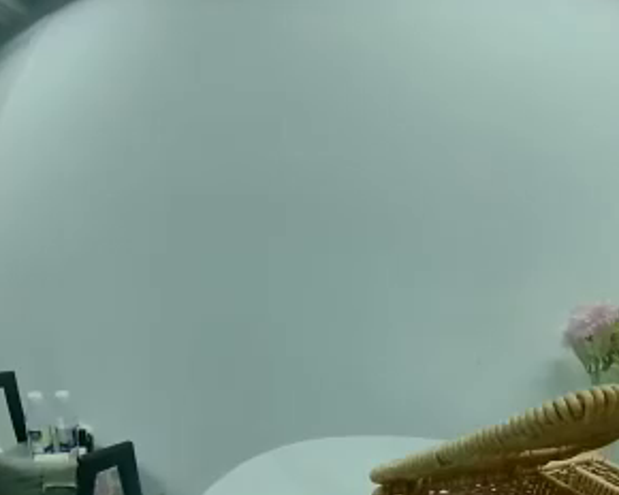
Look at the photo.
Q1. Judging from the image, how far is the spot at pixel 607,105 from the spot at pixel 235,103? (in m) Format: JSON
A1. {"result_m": 0.89}

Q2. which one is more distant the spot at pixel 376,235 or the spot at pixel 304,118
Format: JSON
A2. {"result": "spot at pixel 304,118"}

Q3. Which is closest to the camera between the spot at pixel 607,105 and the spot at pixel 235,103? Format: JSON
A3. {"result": "spot at pixel 607,105"}

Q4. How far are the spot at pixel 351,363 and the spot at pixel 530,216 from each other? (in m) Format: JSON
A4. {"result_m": 0.47}

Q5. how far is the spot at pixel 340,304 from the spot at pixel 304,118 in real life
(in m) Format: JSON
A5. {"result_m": 0.45}

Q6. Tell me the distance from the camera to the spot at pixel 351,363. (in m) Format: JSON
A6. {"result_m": 0.61}

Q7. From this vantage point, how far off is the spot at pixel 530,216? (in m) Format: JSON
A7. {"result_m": 0.57}

